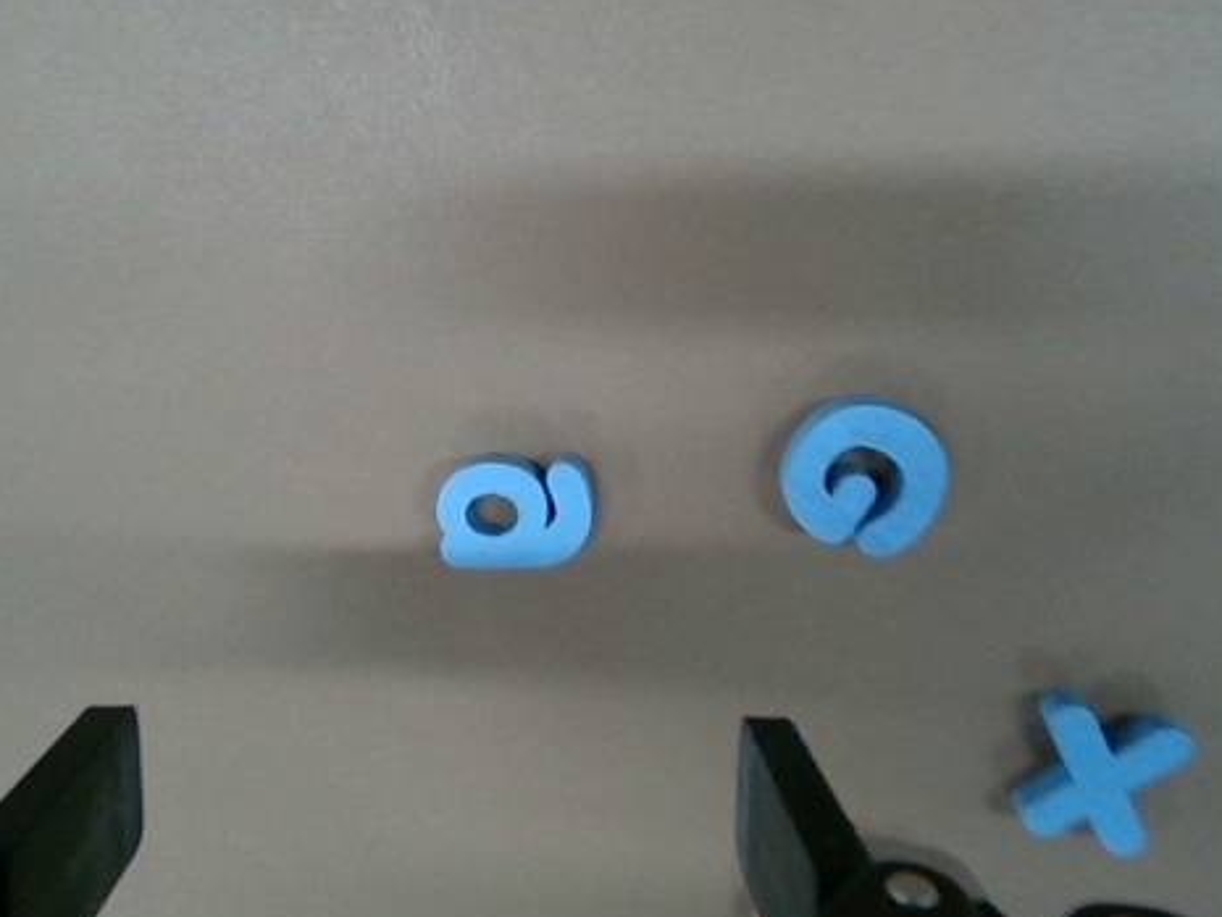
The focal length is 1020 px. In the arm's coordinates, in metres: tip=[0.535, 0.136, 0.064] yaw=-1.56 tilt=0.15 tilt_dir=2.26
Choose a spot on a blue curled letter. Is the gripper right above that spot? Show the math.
Blue curled letter: pixel (553, 500)
Where the gripper would land: (496, 596)
Gap right in the picture ≈ 0.013 m
Gap up in the picture ≈ 0.024 m
Picture right, in the arm's axes = (cos(yaw), sin(yaw)) = (cos(-1.56), sin(-1.56)) = (0.011, -1.000)
Picture up, in the arm's axes = (-sin(yaw), cos(yaw)) = (1.000, 0.011)
Move = gap right × picture right + gap up × picture up = 0.013 × (0.011, -1.000) + 0.024 × (1.000, 0.011) = (0.024, -0.013) m
Goal = tip + move = (0.535, 0.136) + (0.024, -0.013) = (0.559, 0.123) m
Length of the move = √(0.024² + (-0.013)²) = 0.027 m
Lined up (within 0.02 m)? 0.027 ≥ 0.02, so no
